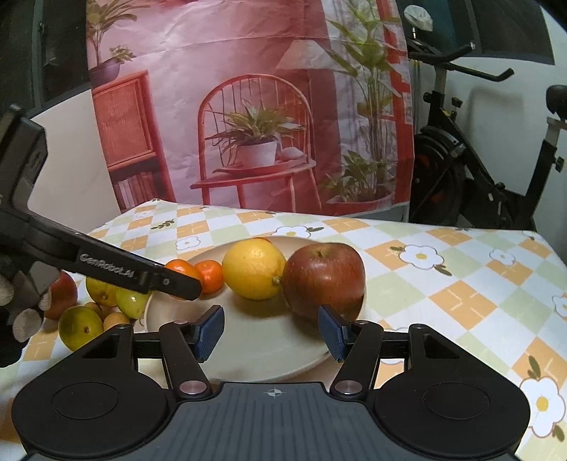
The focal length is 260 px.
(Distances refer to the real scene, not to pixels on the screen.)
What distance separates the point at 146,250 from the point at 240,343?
263 mm

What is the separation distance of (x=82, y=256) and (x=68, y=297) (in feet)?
0.667

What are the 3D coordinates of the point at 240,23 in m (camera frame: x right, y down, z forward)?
(-0.104, -0.752, 0.644)

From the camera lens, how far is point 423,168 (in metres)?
1.074

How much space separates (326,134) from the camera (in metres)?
0.912

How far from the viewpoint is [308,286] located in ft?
0.612

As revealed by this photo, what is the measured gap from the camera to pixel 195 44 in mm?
646

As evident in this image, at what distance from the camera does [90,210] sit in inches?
41.47

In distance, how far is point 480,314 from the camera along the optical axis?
0.588 ft

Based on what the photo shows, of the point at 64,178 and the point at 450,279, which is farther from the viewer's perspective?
the point at 64,178

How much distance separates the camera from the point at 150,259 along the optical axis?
0.360 meters

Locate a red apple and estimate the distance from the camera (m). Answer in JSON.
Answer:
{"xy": [63, 294], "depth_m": 0.239}

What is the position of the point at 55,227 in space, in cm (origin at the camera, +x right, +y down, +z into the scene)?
(-11.2, -1.1, 10.3)

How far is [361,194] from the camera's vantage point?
106.2 cm

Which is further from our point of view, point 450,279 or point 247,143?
point 247,143

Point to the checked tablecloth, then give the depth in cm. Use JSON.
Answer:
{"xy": [443, 283], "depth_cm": 22.7}

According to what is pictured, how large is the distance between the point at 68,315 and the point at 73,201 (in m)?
1.157

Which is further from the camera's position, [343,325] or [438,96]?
[438,96]

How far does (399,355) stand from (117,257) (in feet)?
0.473
